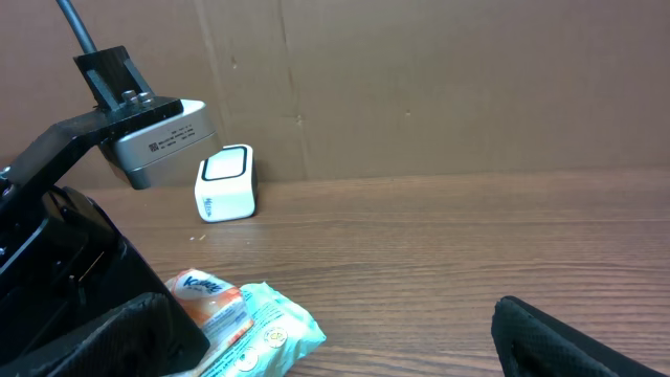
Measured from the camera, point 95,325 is 0.071 m away.
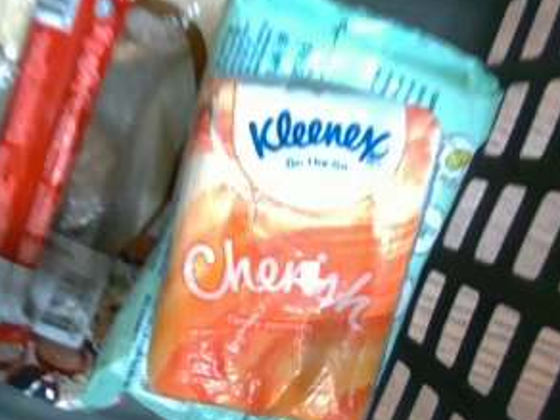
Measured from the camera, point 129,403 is 0.268 m away.
